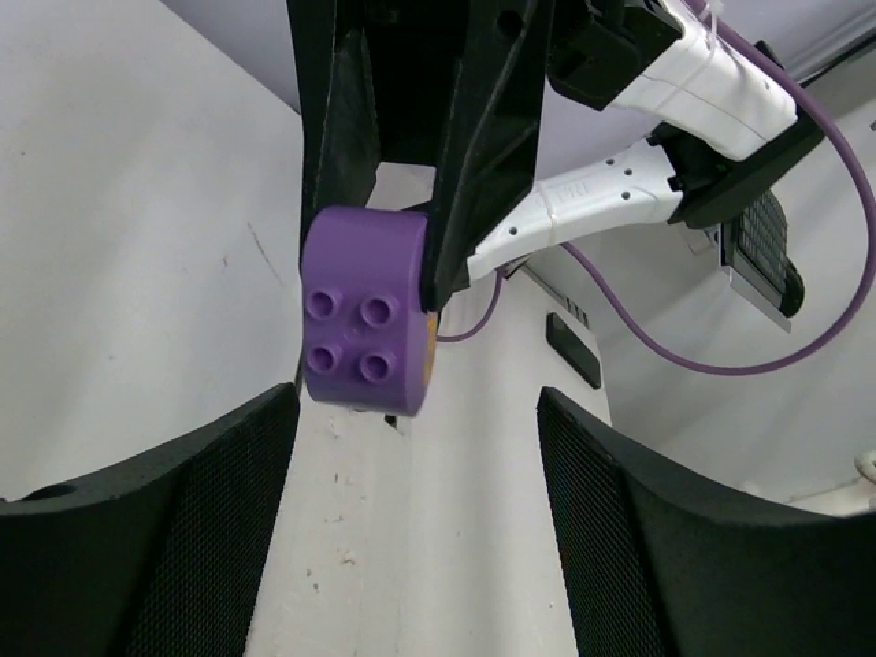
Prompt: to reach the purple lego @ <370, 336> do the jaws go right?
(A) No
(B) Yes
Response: (A)

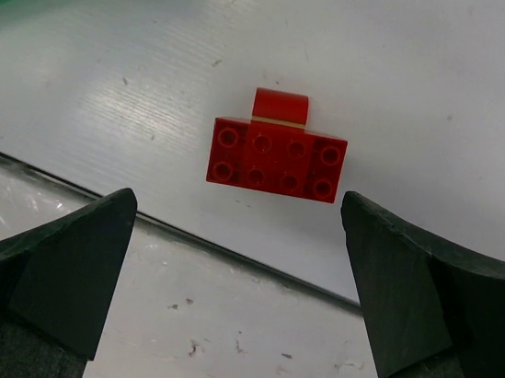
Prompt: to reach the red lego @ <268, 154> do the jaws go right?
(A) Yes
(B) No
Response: (A)

